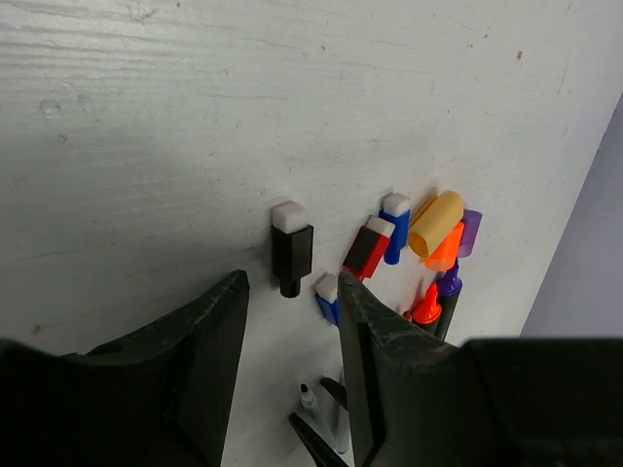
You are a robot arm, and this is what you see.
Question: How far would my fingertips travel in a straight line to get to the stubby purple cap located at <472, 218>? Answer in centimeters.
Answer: approximately 17.4 cm

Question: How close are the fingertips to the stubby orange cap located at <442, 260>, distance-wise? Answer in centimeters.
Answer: approximately 14.6 cm

